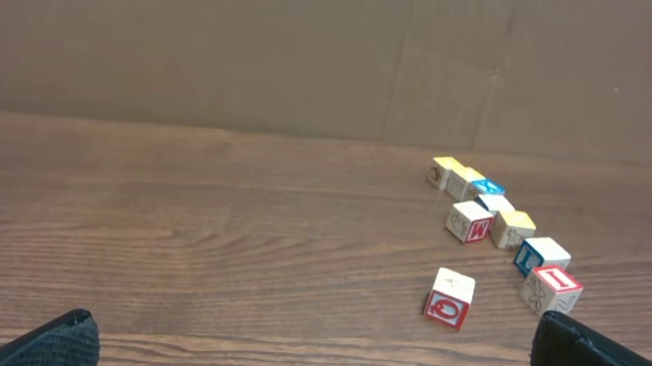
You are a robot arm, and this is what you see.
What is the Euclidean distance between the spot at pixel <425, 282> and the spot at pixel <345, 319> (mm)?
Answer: 90 mm
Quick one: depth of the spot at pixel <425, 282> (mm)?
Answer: 368 mm
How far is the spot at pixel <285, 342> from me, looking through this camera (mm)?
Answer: 291 mm
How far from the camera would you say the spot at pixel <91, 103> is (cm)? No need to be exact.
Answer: 59 cm
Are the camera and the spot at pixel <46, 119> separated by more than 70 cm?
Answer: nope
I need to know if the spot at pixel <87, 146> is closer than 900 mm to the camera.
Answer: yep
